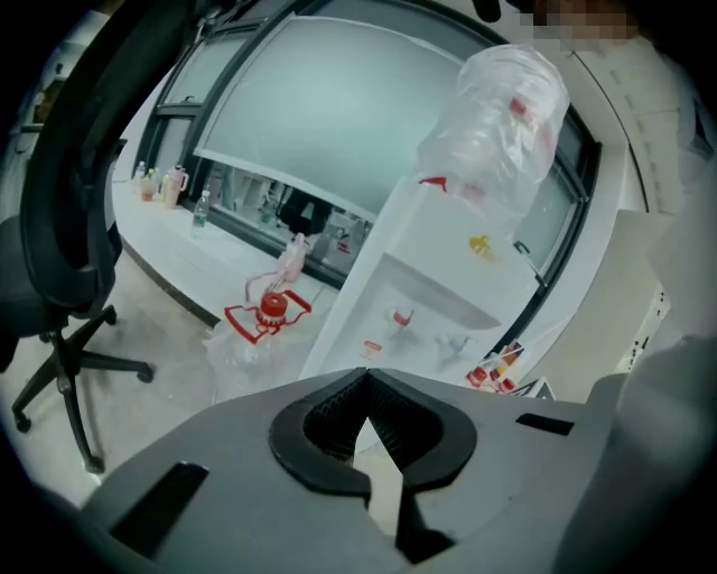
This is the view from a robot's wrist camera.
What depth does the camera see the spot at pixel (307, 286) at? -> 77.8cm
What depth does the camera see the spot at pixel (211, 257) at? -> 56.6cm
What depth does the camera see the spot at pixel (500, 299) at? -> 22.0cm
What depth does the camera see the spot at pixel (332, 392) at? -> 7.1cm
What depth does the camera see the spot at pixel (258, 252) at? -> 80.7cm
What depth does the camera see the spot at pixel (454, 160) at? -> 22.6cm
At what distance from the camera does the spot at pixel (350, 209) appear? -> 82.2cm
